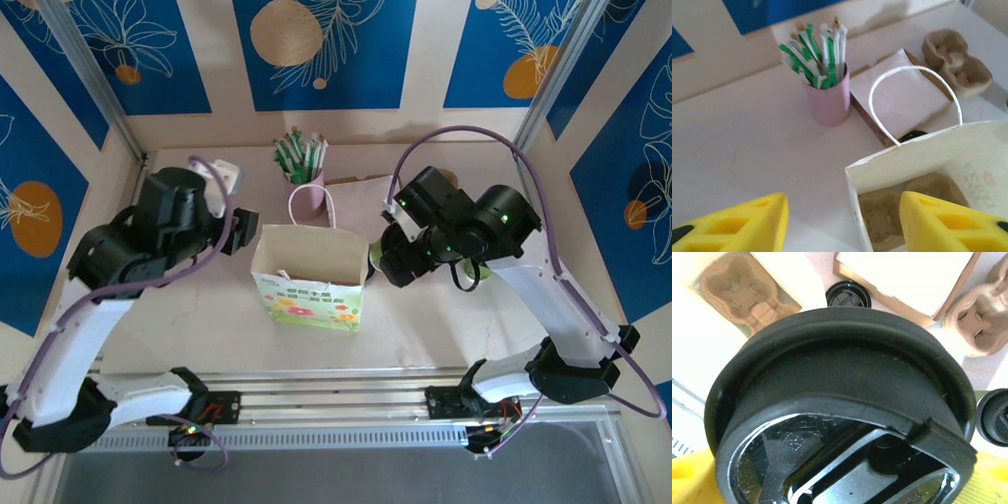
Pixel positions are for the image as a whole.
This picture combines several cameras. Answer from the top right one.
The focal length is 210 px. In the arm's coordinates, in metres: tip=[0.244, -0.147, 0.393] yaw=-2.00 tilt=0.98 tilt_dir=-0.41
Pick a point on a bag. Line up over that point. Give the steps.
Bag: at (924, 152)
Where the gripper would land: (851, 237)
Offset right in the picture ≈ 0.108 m
Offset up in the picture ≈ 0.098 m
Picture right, in the arm's axes = (cos(yaw), sin(yaw)) = (cos(-2.00), sin(-2.00)) = (-0.416, -0.909)
Picture up, in the arm's axes = (-sin(yaw), cos(yaw)) = (0.909, -0.416)
Move = offset right × picture right + offset up × picture up = 0.108 × (-0.416, -0.909) + 0.098 × (0.909, -0.416) = (0.044, -0.139) m
Goal = tip + move = (0.244, -0.147) + (0.044, -0.139) = (0.288, -0.286) m
Distance to move = √(0.044² + (-0.139)²) = 0.146 m
Lined up to begin with (within 0.02 m)? 0.146 ≥ 0.02, so no
